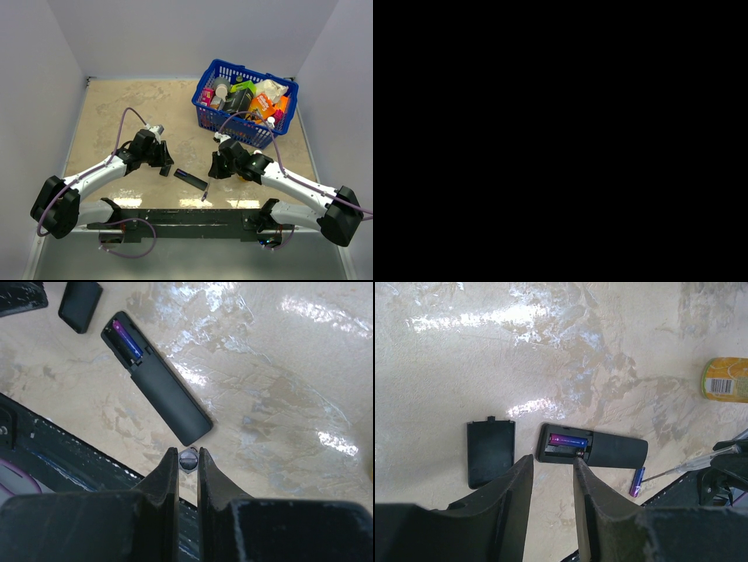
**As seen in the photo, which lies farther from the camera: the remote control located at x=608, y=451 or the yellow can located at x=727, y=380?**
the yellow can

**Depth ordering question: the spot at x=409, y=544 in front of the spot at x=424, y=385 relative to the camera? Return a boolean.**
true

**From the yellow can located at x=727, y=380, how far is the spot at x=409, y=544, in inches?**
about 14.9 in

